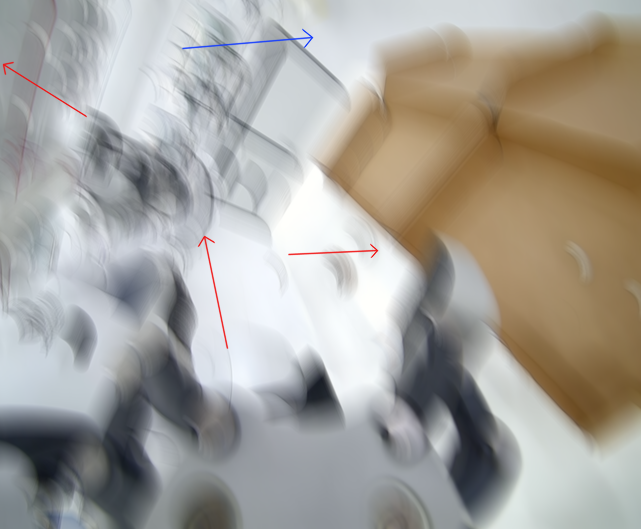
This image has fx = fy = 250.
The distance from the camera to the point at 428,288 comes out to 3.5 inches.
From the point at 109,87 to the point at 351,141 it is 249.5 inches.
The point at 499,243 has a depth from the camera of 13.4 inches.
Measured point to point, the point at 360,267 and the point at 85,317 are 19.8 inches apart.
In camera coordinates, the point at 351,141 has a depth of 24.1 inches.
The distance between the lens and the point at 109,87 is 167.7 inches.
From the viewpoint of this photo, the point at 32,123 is 156.4 inches away.
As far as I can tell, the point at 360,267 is 20.6 inches from the camera.
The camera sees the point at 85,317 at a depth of 15.8 inches.
